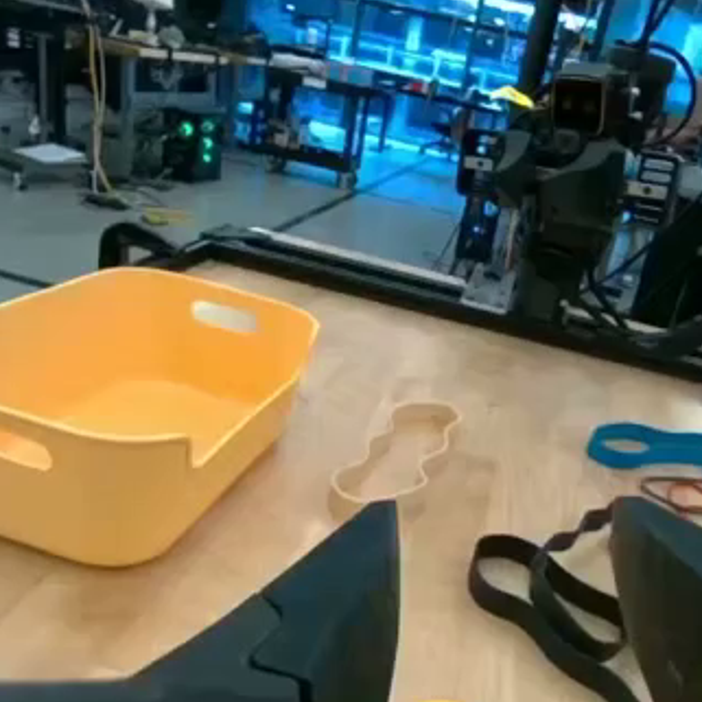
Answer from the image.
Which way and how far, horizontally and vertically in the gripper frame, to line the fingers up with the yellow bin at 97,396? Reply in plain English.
Move 8.8 in left and 3.7 in down.
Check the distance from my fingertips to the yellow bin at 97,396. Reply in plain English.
My estimate: 15.7 in.
